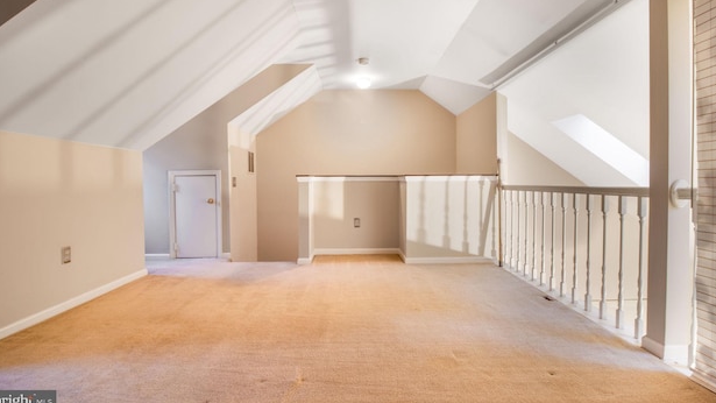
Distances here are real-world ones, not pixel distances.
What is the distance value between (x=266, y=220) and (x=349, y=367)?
503 centimetres

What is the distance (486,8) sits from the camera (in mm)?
3344

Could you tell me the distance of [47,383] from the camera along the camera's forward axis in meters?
1.79

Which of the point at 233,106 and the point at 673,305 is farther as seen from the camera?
the point at 233,106

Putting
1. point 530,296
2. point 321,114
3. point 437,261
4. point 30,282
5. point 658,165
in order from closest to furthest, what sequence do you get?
point 658,165 → point 30,282 → point 530,296 → point 437,261 → point 321,114

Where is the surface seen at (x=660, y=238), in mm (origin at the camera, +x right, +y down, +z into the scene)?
(1609, 195, 1980)

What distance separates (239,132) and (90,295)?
10.7 feet

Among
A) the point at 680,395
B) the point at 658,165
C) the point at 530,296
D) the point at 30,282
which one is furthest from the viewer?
the point at 530,296

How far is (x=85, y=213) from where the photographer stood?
3124mm

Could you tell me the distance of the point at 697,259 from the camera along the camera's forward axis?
6.02 ft

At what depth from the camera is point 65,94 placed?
246 cm

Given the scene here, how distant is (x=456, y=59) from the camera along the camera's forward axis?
460 cm

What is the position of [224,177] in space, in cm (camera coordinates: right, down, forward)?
(-195, -35, 547)

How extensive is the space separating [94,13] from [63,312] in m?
2.15

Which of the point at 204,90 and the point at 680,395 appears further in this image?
the point at 204,90

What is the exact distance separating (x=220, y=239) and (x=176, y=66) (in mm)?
3005

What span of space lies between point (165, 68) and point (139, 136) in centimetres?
102

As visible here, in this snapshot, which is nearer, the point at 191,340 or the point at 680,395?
the point at 680,395

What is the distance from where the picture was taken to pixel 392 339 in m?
2.25

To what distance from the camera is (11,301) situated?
7.93ft

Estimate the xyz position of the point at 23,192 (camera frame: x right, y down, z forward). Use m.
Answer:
(-2.25, -0.06, 2.54)

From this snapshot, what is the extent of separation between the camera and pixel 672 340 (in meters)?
1.95

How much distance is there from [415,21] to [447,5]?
0.45 metres
